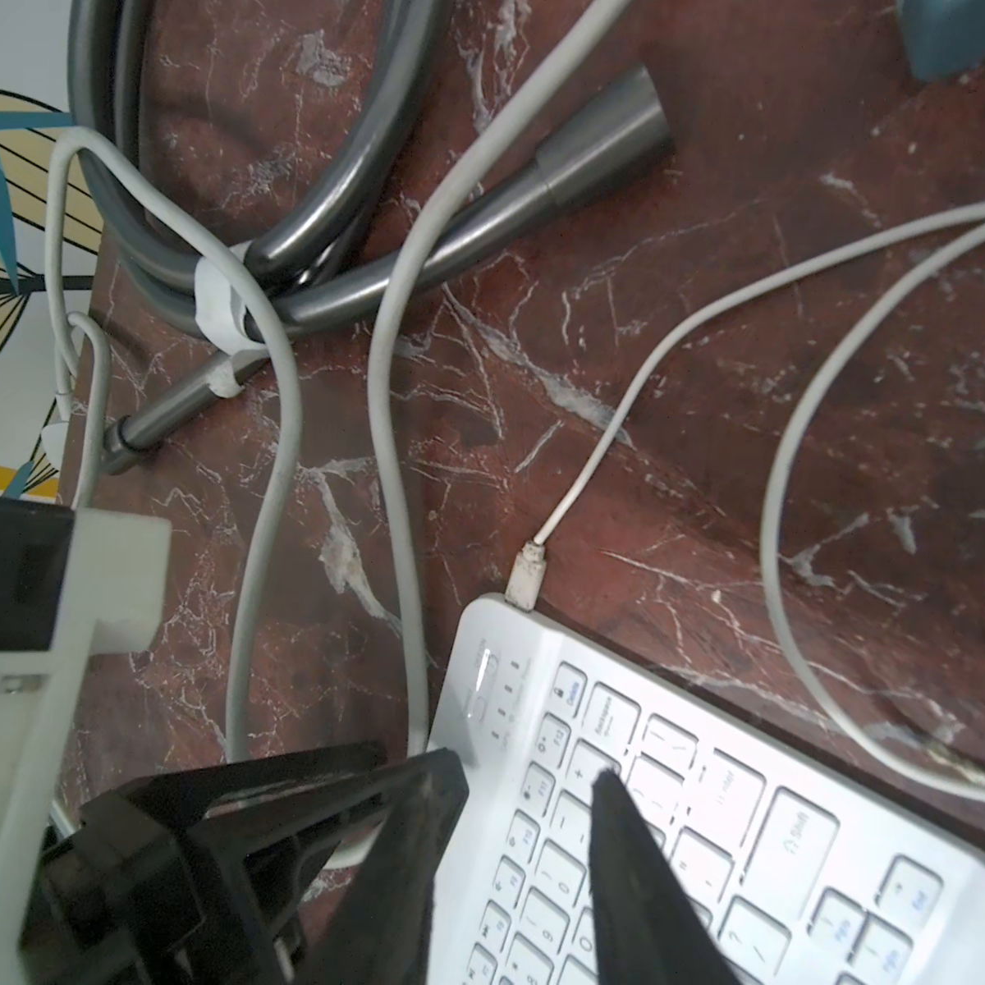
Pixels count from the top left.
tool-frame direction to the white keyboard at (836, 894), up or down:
down
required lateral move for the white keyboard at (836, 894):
right
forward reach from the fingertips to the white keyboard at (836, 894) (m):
0.017
